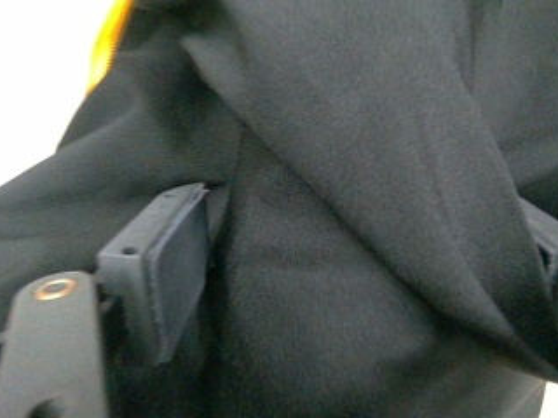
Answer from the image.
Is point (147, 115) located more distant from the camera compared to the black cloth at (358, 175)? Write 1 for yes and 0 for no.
1

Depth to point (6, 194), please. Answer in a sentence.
The distance from the camera to point (6, 194) is 0.114 m.

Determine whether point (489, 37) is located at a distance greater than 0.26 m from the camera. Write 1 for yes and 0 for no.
0

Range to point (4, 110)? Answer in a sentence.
The distance from the camera to point (4, 110) is 0.156 m.

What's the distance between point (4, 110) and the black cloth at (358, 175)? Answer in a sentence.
Measured point to point, point (4, 110) and the black cloth at (358, 175) are 0.147 m apart.

